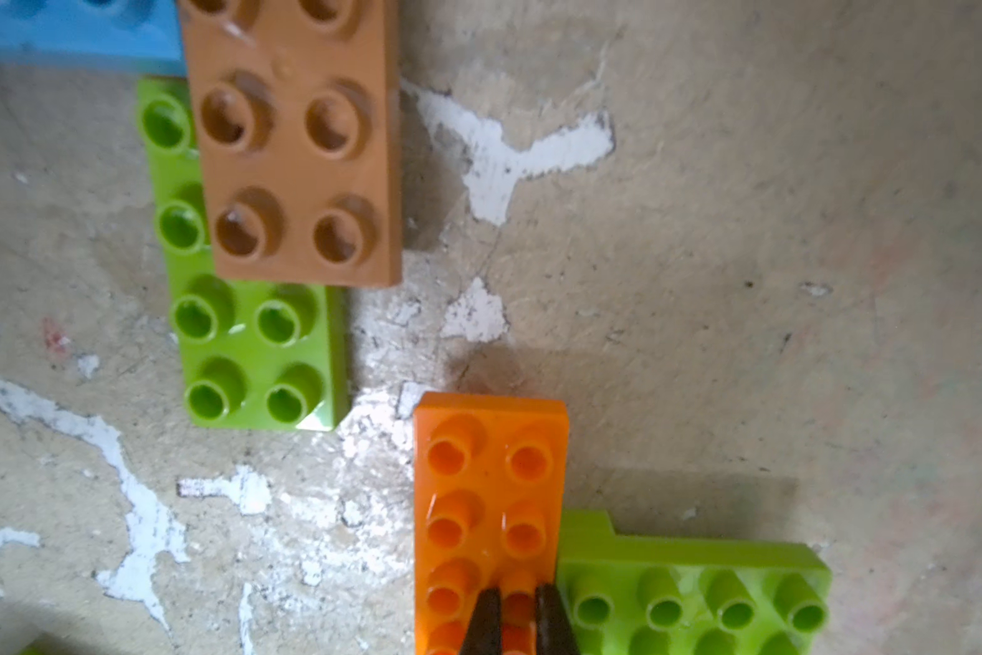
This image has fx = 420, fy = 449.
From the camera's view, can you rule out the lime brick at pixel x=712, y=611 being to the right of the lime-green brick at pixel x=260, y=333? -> no
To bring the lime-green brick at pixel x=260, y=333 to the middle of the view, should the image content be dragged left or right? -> right
